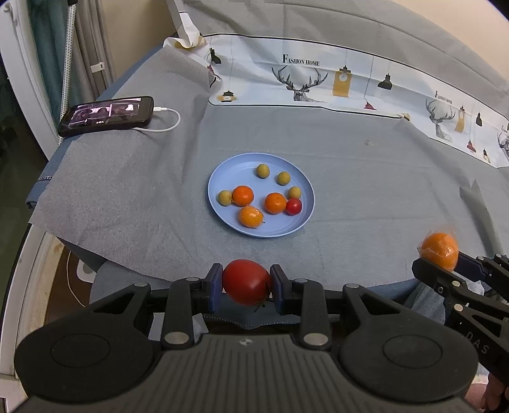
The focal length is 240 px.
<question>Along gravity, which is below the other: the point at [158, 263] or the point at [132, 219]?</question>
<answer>The point at [158, 263]</answer>
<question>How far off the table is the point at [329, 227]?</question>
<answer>0.000 m</answer>
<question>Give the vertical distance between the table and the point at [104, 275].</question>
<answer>0.081 m</answer>
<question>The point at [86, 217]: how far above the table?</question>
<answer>0.160 m</answer>
